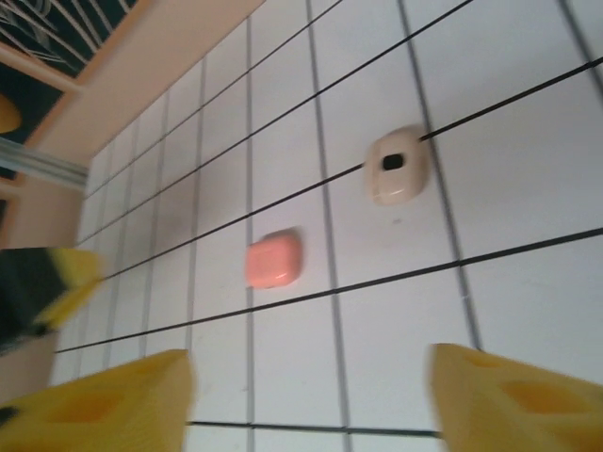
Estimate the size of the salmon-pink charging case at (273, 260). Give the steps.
Actual size: about 4.6 cm
Edges: (273, 235), (273, 286)
Apparent size = 286 - 235 = 51 px
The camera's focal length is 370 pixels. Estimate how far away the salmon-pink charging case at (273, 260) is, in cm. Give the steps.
Depth = focal length * actual size / apparent size = 370 * 4.6 / 51 = 33.4 cm
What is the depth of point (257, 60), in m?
0.463
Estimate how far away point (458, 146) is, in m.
0.262
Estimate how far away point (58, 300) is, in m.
0.272
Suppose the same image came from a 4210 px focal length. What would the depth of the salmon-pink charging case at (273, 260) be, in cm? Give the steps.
Depth = focal length * actual size / apparent size = 4210 * 4.6 / 51 = 379.7 cm
